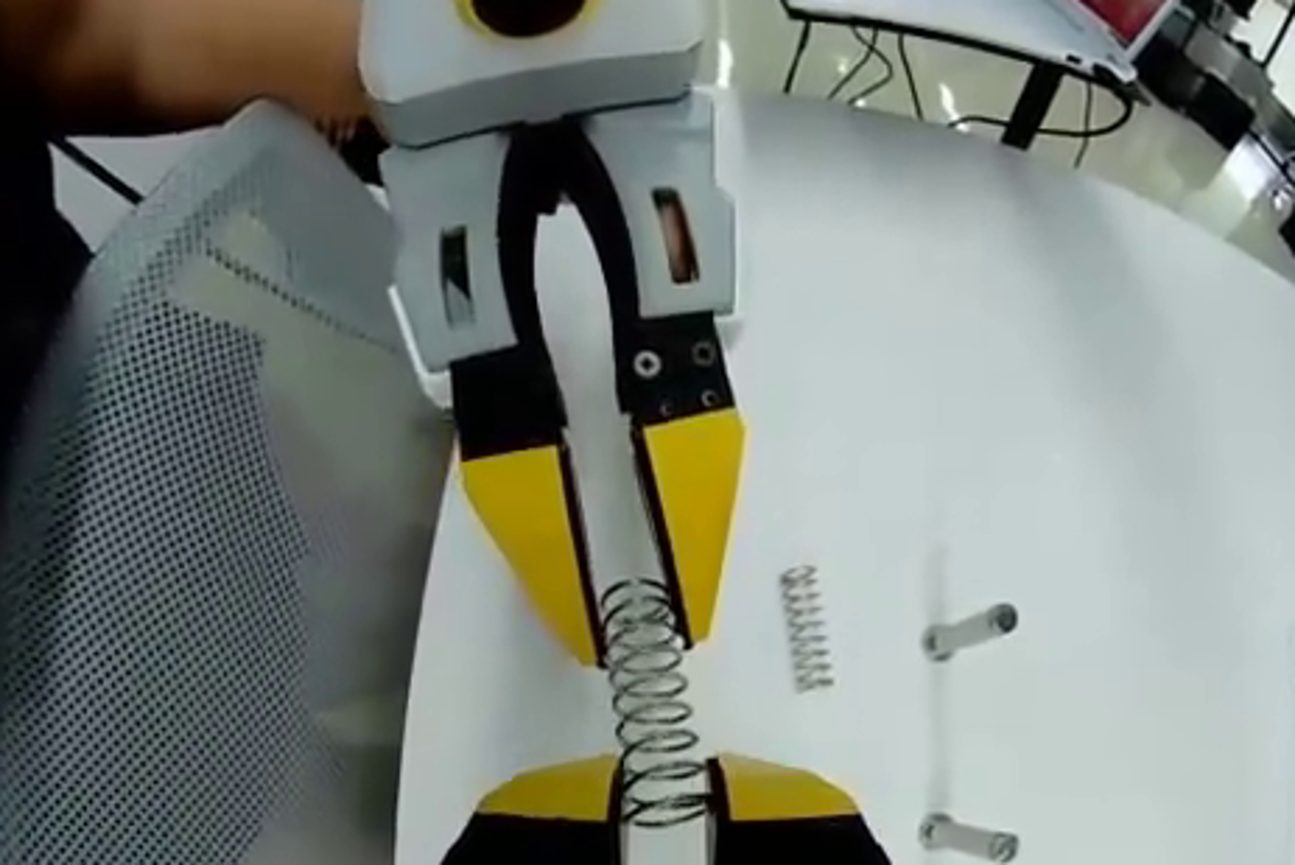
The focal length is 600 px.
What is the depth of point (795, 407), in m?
0.285
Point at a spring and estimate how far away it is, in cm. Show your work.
Position in the image: (806, 631)
Opposite edges: (795, 566), (816, 691)
Apparent size = √((816 − 795)² + (691 − 566)²) = 127 px
Actual size ≈ 5.4 cm
Distance = focal length × actual size ÷ apparent size = 600 × 5.4 ÷ 127 = 25.5 cm
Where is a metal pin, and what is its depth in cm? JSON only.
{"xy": [943, 639], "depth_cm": 22.5}
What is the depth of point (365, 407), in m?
0.287
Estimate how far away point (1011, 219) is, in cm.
35.8
